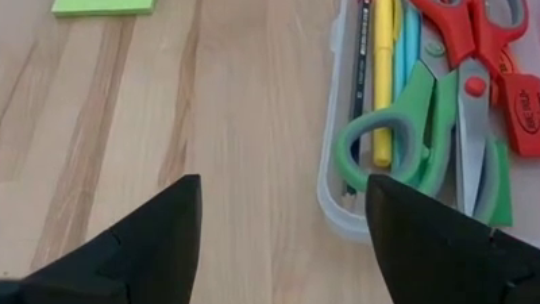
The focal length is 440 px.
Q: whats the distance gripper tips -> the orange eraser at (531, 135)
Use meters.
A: roughly 0.175 m
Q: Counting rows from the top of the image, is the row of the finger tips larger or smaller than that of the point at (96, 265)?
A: smaller
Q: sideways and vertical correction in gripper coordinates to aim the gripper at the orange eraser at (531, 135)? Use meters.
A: 0.136 m to the right, then 0.031 m down
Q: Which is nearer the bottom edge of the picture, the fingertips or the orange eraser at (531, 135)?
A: the fingertips
